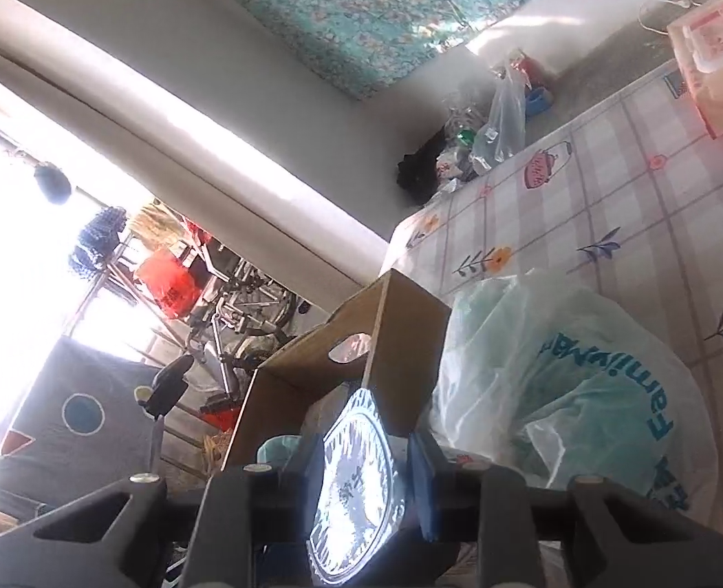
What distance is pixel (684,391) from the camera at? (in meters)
0.279 m
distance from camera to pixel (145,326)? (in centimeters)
280.6 cm
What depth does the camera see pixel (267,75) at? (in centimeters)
185.3 cm
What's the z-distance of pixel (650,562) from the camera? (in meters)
0.057 m
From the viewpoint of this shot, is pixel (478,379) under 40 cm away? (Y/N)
Y
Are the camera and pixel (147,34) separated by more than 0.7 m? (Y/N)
Y
